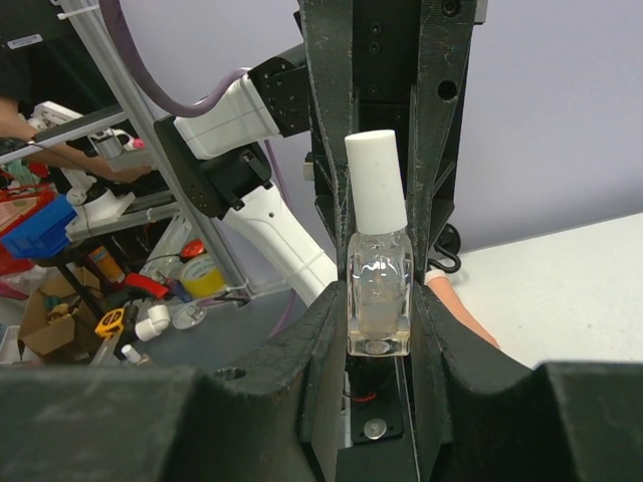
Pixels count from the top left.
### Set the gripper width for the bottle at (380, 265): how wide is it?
0.7 in

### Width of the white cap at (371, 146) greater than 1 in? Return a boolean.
False

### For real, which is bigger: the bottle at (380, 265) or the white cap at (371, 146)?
The bottle

